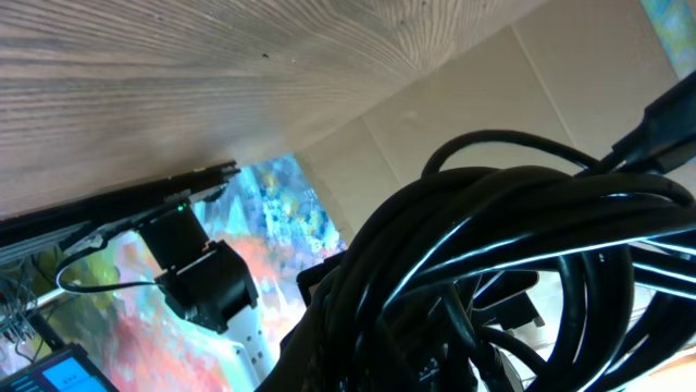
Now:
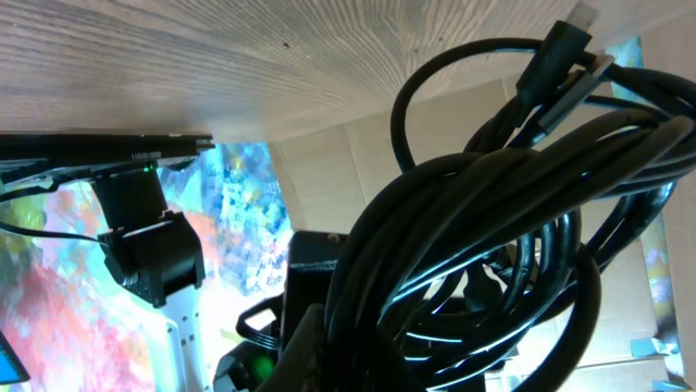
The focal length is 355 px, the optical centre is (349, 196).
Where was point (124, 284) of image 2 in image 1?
[187, 318]
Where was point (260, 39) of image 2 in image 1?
[237, 58]
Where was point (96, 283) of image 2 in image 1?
[175, 321]
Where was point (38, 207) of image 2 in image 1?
[110, 263]
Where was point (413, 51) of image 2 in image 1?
[400, 24]
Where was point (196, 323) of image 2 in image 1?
[261, 341]
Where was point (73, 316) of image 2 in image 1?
[164, 354]
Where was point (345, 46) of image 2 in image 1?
[325, 39]
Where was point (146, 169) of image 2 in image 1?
[180, 208]
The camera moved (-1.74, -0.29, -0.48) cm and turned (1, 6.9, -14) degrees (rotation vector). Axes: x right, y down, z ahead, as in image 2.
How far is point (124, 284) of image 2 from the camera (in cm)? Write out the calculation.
In image 1: (187, 318)
Lens distortion: small
With the camera's turn undone = (187, 318) rotated by (-1, -6.9, 14) degrees = (103, 282)
Disparity in x = 103 - 124 = -21 px
Pixels from centre = 103 - 349 = -246 px
Depth = (focal length * move right - pixels from centre * move ahead) / disparity = (355 * (-1.74) - (-246) * (-0.48)) / (-21) = (-617.7 - 118.08) / (-21) = -735.78 / (-21) = 35.0 cm
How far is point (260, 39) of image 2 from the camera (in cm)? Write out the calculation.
In image 1: (237, 58)
Lens distortion: small
With the camera's turn undone = (237, 58) rotated by (-1, -6.9, 14) degrees = (227, 31)
Disparity in x = 227 - 260 = -33 px
Pixels from centre = 227 - 349 = -122 px
Depth = (focal length * move right - pixels from centre * move ahead) / disparity = (355 * (-1.74) - (-122) * (-0.48)) / (-33) = (-617.7 - 58.56) / (-33) = -676.26 / (-33) = 20.5 cm
